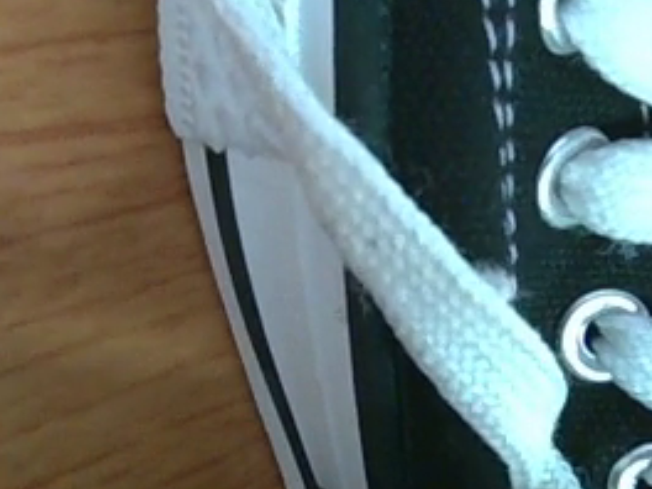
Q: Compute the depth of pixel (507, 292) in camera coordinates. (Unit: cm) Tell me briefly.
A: Around 8.2 centimetres.
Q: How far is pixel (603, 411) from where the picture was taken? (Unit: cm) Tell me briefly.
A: Close to 8.8 centimetres.
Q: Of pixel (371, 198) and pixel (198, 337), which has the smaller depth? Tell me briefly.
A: Looks like pixel (371, 198).
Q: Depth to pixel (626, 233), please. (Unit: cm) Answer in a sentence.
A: It's roughly 8.4 centimetres from the lens.
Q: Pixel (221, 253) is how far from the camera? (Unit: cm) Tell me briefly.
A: Somewhere near 9.5 centimetres.
